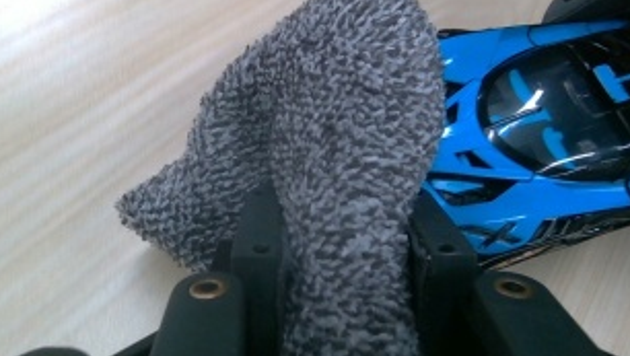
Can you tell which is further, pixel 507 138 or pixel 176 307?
pixel 507 138

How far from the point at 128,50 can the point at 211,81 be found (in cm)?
3.2

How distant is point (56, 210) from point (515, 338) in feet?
0.406

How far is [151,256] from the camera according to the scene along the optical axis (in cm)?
12.8

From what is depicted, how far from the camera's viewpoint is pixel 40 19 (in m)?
0.157

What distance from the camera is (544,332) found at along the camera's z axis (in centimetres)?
6.0

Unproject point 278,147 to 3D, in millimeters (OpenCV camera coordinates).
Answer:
(-7, -6, 91)

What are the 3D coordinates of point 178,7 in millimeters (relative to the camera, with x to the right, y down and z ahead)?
(-54, -67, 175)

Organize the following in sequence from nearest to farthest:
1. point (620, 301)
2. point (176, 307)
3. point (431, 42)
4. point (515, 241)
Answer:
point (176, 307) → point (431, 42) → point (515, 241) → point (620, 301)

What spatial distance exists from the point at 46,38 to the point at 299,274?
0.137 metres

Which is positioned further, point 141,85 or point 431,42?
point 141,85

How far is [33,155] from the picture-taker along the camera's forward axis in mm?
133

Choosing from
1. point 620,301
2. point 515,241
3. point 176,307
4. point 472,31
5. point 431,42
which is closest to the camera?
point 176,307

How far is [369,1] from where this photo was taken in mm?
91

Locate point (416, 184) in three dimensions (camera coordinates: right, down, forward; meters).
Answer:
(0.019, 0.001, 0.084)

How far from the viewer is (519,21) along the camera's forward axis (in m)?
0.221

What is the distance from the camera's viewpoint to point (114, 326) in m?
0.117

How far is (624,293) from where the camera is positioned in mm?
161

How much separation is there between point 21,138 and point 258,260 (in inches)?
4.22

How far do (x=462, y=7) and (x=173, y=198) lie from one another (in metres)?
0.177

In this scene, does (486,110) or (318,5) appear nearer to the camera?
(318,5)

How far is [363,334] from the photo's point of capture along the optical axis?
0.232ft

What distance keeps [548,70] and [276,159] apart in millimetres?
84
